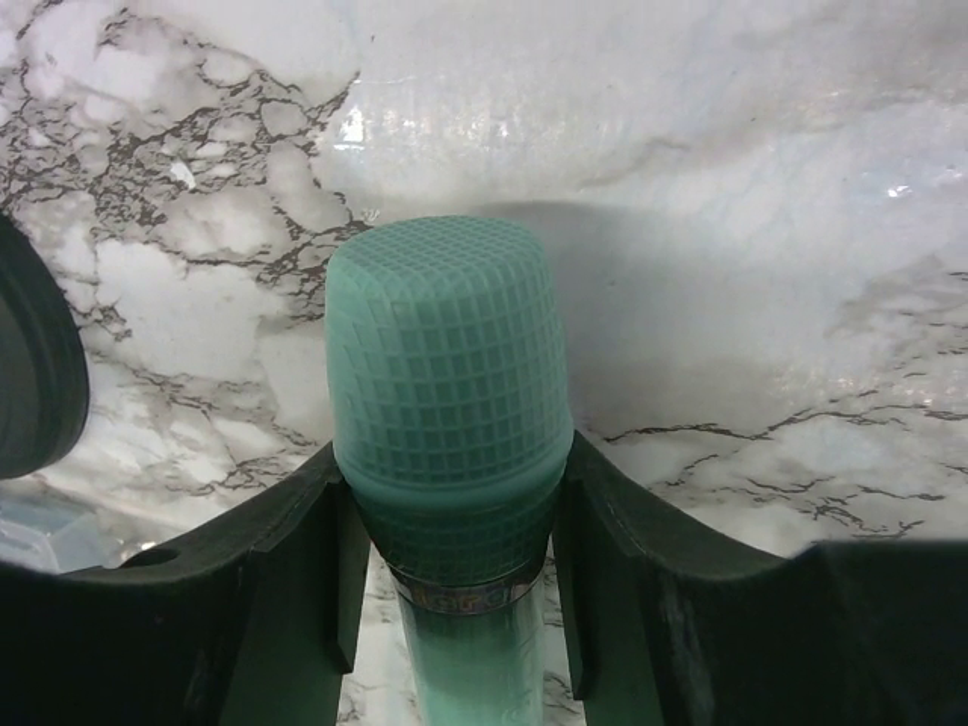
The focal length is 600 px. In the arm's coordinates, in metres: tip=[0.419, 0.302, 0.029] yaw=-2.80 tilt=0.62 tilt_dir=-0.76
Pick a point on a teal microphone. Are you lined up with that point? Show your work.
Teal microphone: pixel (445, 339)
Spot straight below the gripper: (463, 444)
Error right in the image ≈ 0.015 m (measured in the arm's xy plane; from this camera angle, the point appears left of the landing spot)
Error up in the image ≈ 0.041 m
Image right, in the arm's axes = (cos(yaw), sin(yaw)) = (cos(-2.80), sin(-2.80)) = (-0.942, -0.335)
Image up, in the arm's axes = (-sin(yaw), cos(yaw)) = (0.335, -0.942)
Move = error right × image right + error up × image up = 0.015 × (-0.942, -0.335) + 0.041 × (0.335, -0.942) = (0.000, -0.044) m
New position = tip + move = (0.419, 0.302) + (0.000, -0.044) = (0.419, 0.258) m
Distance to move = √(0.000² + (-0.044)²) = 0.044 m
Lined up (within 0.02 m)? 0.044 ≥ 0.02, so no
